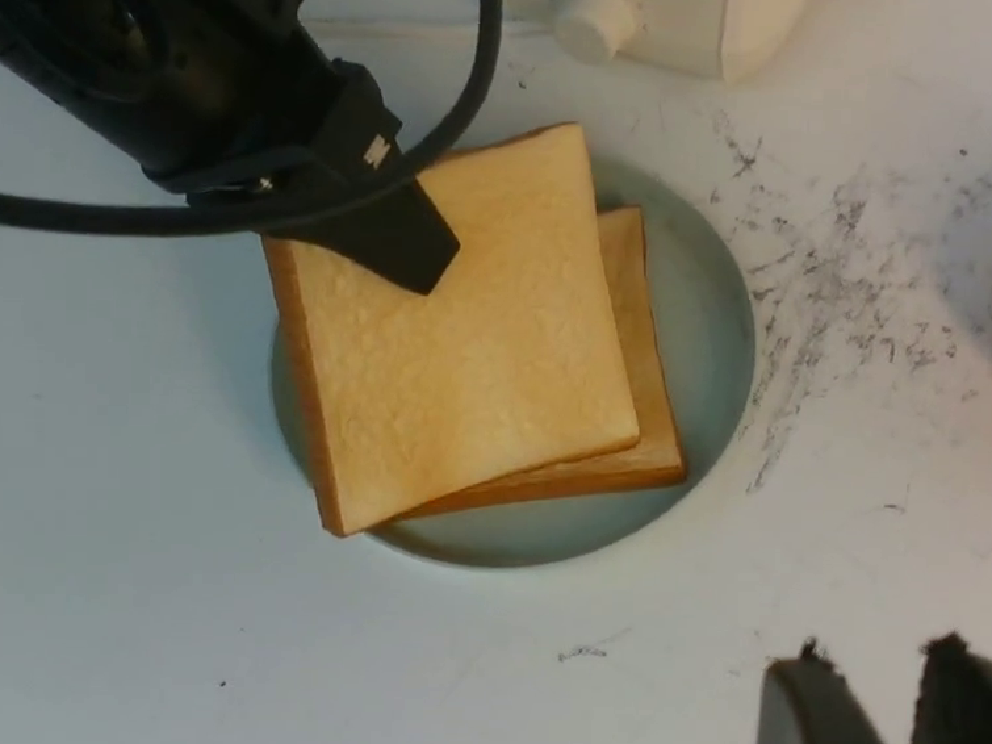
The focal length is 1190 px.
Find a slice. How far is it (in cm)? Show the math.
Location: (460, 381)
Edge pixels: (294, 377), (606, 283)
Size in pixels = sqrt((606 - 294)**2 + (377 - 283)**2) = 326 px
Real size ~ 12.2 cm
Depth = focal length * real size / size in pixels = 1190 * 12.2 / 326 = 44.5 cm
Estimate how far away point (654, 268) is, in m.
0.477
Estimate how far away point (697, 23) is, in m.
0.466
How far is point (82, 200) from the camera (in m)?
0.555
